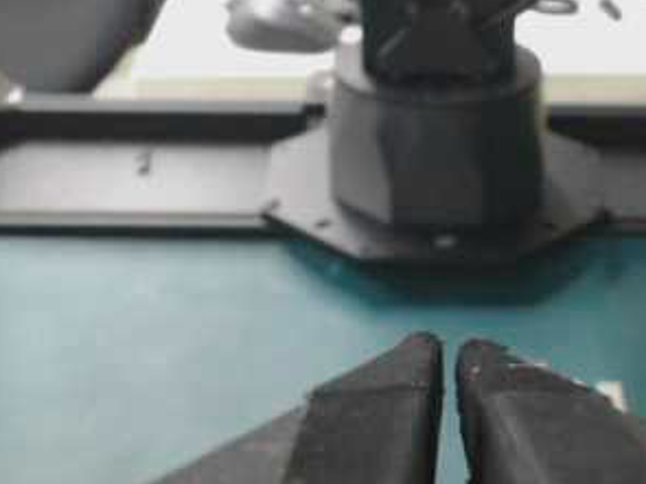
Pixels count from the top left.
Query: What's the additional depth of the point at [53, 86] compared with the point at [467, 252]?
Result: 42.1 in
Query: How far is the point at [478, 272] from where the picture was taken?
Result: 31.2 in
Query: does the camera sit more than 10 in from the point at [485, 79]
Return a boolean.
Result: True
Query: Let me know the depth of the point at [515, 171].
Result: 31.3 in
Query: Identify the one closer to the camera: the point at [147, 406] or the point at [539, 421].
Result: The point at [539, 421]
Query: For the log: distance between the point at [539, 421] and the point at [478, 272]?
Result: 26.5 in
